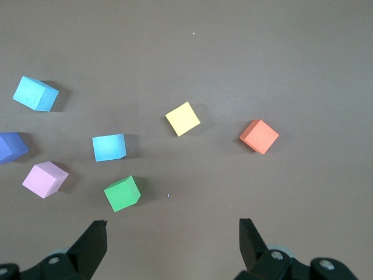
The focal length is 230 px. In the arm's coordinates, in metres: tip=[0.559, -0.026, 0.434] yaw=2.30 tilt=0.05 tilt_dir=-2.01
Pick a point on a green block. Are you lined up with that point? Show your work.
Green block: pixel (123, 193)
Where the gripper would land: (186, 152)
Gap right in the picture ≈ -0.153 m
Gap up in the picture ≈ -0.092 m
Picture right, in the arm's axes = (cos(yaw), sin(yaw)) = (cos(2.30), sin(2.30)) = (-0.666, 0.746)
Picture up, in the arm's axes = (-sin(yaw), cos(yaw)) = (-0.746, -0.666)
Move = gap right * picture right + gap up * picture up = -0.153 * (-0.666, 0.746) + (-0.092) * (-0.746, -0.666) = (0.171, -0.053) m
Target = tip + move = (0.559, -0.026) + (0.171, -0.053) = (0.730, -0.079) m
Length of the move = sqrt(0.171^2 + (-0.053)^2) = 0.179 m
Lined up (within 0.02 m)? 0.179 >= 0.02, so no
